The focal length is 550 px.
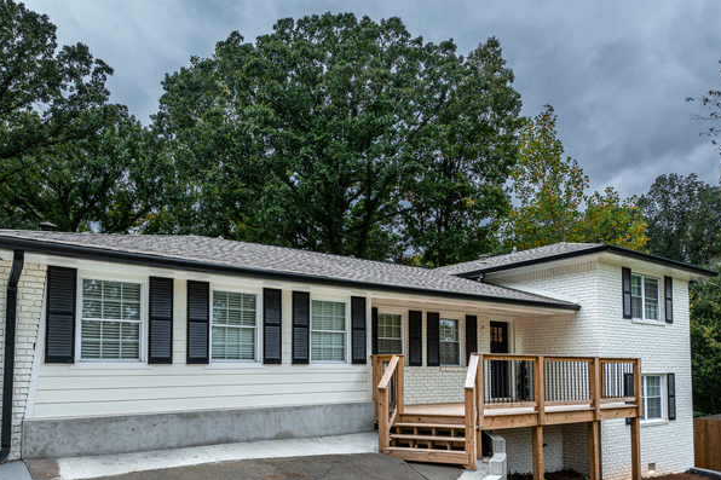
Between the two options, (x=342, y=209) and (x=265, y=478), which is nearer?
(x=265, y=478)

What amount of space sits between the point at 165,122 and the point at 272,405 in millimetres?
21445

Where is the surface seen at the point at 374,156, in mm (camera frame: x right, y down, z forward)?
(571, -3465, 22748)

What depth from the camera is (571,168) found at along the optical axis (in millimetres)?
26440

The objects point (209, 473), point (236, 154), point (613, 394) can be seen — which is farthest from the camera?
point (236, 154)

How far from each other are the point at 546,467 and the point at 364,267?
244 inches

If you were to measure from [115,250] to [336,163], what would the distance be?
637 inches

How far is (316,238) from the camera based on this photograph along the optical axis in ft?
79.6

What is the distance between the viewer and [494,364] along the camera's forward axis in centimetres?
1263

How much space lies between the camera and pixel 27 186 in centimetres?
2299

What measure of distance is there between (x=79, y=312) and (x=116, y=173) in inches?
680

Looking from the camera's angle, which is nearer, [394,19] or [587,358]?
[587,358]

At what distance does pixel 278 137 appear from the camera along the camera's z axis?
22.2m

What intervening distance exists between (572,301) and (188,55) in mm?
24466

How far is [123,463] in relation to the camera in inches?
259

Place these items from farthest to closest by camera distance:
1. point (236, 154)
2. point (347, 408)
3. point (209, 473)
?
1. point (236, 154)
2. point (347, 408)
3. point (209, 473)

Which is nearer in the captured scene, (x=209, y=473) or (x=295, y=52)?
(x=209, y=473)

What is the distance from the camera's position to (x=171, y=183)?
23402 millimetres

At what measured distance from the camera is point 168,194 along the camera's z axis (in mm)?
22789

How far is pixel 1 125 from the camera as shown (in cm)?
2122

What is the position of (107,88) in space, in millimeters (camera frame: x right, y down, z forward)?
(-10506, -6268, 22595)

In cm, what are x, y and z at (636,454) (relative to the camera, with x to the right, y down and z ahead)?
(577, 447, 1147)

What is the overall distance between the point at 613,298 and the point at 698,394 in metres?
21.0
